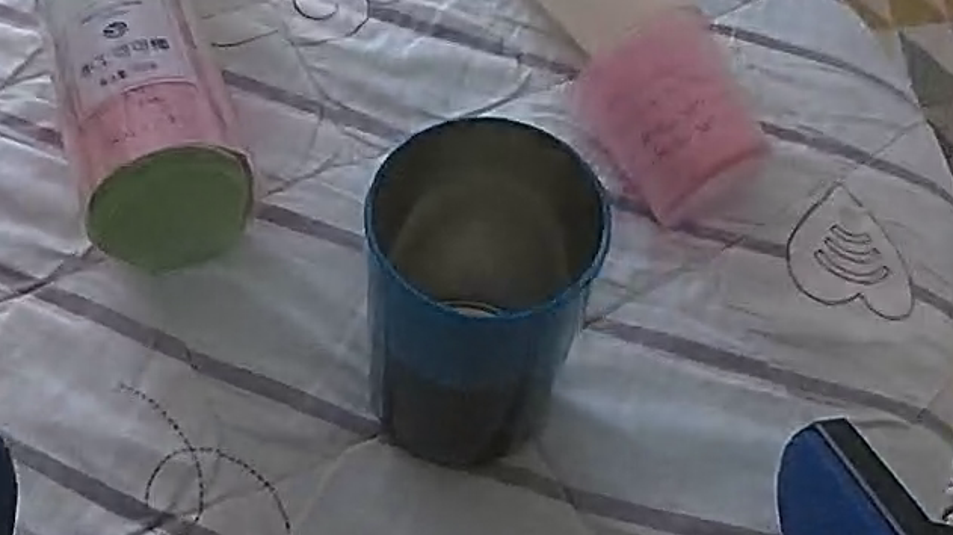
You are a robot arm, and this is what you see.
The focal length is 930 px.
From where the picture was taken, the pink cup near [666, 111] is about 35.1 centimeters away.
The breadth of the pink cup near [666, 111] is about 6.0 centimeters.
